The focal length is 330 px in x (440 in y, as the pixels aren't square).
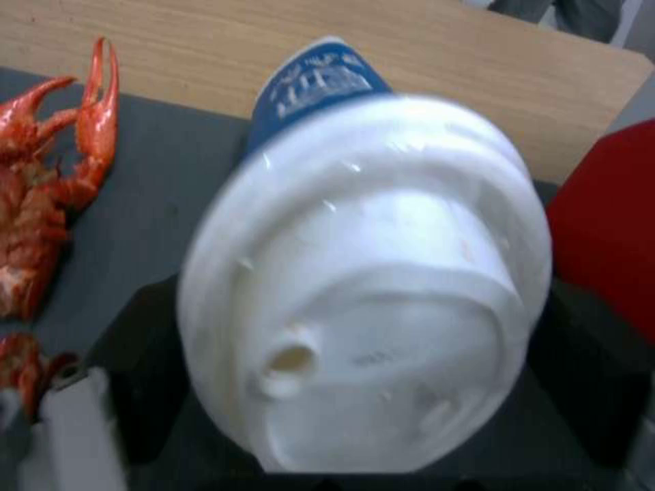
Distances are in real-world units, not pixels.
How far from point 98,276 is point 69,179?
0.037 metres

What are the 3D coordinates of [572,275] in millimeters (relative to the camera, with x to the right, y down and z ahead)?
(122, 10, 163)

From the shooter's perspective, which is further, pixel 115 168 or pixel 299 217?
pixel 115 168

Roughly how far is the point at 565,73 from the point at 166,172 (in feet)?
1.293

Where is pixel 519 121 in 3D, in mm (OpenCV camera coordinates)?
(158, -79, 271)

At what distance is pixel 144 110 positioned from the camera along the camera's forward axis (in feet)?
0.602

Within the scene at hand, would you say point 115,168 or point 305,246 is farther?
point 115,168

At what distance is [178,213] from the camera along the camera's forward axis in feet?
0.508

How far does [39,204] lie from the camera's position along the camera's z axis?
113 millimetres

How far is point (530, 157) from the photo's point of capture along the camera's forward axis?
245mm

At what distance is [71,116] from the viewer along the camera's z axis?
0.477 ft

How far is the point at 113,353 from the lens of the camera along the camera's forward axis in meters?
0.073

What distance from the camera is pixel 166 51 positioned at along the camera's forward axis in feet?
0.725

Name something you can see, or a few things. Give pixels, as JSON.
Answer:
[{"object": "blue cup", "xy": [321, 84]}]

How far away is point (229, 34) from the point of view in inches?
9.80

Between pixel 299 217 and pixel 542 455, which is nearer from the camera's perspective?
pixel 299 217

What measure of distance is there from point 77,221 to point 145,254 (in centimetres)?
3.2

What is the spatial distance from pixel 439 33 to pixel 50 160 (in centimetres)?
32.7
